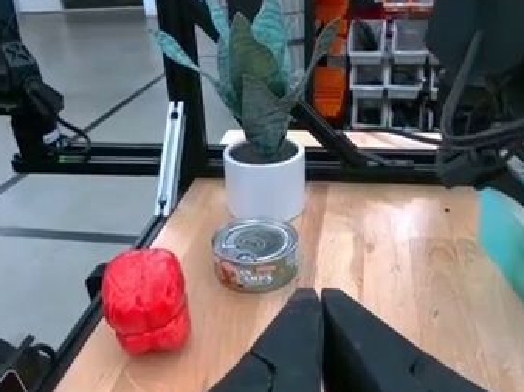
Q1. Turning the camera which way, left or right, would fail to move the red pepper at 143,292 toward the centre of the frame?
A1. Right

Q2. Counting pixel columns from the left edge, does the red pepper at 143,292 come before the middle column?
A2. Yes

